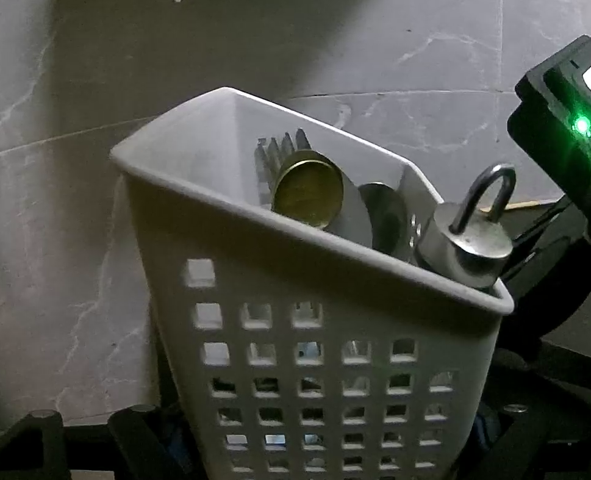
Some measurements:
1. how far between the surface at x=249, y=88 and the surface at x=174, y=6
Round it. Write numbers in words.
Ten centimetres
2. Depth reading at the surface at x=249, y=88? Round it. Write numbers in words.
Thirty-eight centimetres
3. Which is more close to camera, the surface at x=174, y=6 or the surface at x=550, y=18?
The surface at x=174, y=6
4. Can you tell how far the surface at x=269, y=7 is from the camera? Round it. Write numbers in words.
Thirty-five centimetres
